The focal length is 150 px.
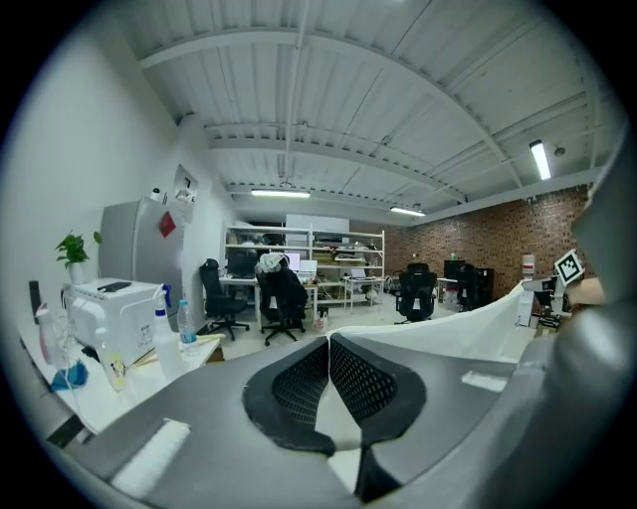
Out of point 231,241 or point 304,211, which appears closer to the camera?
point 231,241

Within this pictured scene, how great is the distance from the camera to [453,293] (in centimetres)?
284.6

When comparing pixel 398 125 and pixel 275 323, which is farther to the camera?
pixel 275 323

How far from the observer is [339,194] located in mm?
3664

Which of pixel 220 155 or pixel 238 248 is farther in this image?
pixel 238 248

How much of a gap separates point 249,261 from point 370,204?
336.0 cm

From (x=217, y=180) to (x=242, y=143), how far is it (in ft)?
3.804

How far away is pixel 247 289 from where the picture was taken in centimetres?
308.2

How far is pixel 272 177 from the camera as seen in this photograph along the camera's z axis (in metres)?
2.894

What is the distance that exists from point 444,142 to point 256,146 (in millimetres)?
2733

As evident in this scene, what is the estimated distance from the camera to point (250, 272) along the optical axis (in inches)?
112.61

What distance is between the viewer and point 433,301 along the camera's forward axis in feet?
6.388

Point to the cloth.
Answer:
(468, 333)

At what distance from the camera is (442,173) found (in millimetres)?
2233

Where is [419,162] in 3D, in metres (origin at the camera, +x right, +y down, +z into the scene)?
(1.686, -1.669, 2.091)

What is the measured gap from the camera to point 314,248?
131.87 inches

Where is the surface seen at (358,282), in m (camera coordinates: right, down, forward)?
(0.771, 0.531, 3.130)

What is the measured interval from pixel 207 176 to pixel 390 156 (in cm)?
288.8
